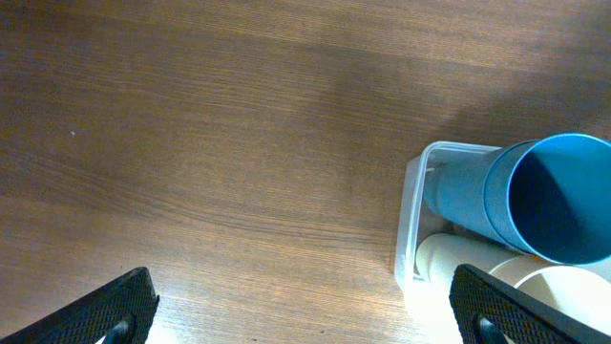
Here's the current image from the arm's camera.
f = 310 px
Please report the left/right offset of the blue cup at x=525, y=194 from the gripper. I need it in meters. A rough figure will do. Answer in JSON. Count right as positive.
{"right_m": 0.21}
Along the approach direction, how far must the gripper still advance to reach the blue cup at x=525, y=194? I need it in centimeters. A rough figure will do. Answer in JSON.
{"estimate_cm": 19}
